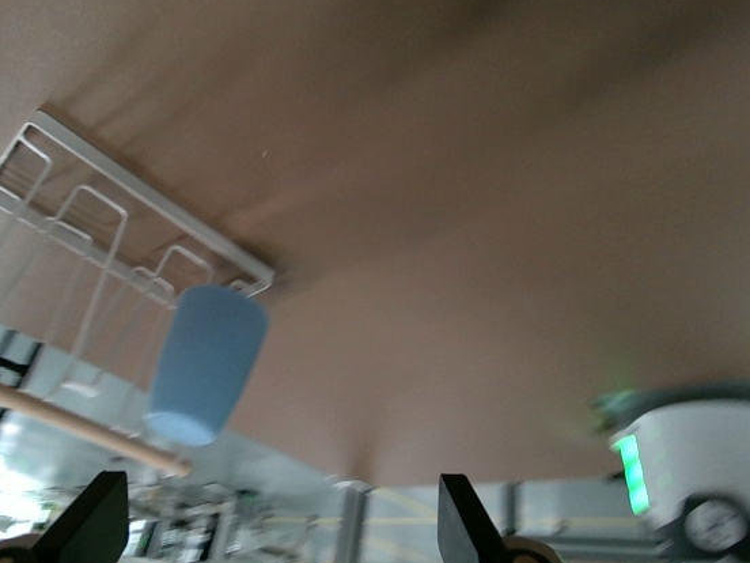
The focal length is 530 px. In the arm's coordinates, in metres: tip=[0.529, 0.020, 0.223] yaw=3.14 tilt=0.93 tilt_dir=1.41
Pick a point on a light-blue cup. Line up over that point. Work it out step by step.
Light-blue cup: at (207, 363)
Spot straight below the gripper: (381, 54)
Offset right in the image ≈ -0.097 m
Offset up in the image ≈ -0.183 m
Image right, in the arm's axes = (cos(yaw), sin(yaw)) = (cos(3.14), sin(3.14)) = (-1.000, 0.002)
Image up, in the arm's axes = (-sin(yaw), cos(yaw)) = (-0.002, -1.000)
Move = offset right · image right + offset up · image up = -0.097 · (-1.000, 0.002) + (-0.183) · (-0.002, -1.000) = (0.097, 0.183) m
New position = tip + move = (0.529, 0.020) + (0.097, 0.183) = (0.626, 0.203) m
Length of the move = √(0.097² + 0.183²) = 0.207 m
Already lined up (within 0.02 m)? 0.207 ≥ 0.02, so no
